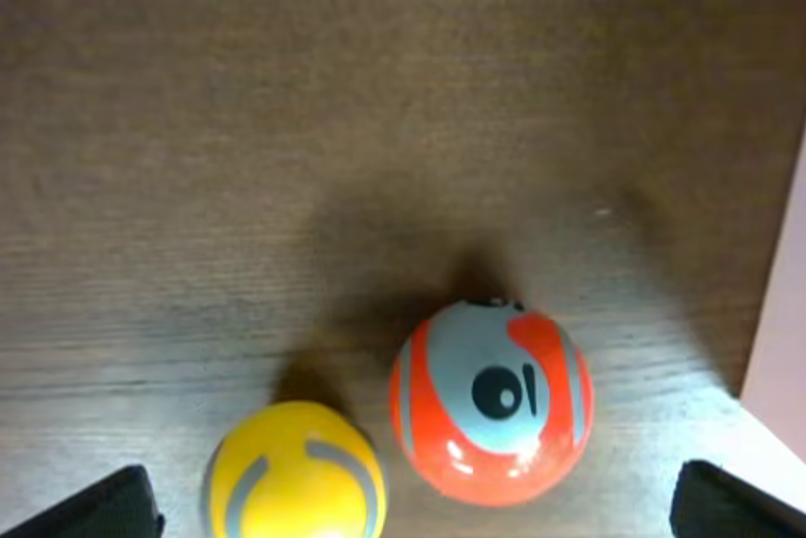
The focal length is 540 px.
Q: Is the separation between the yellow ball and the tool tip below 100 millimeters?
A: Yep.
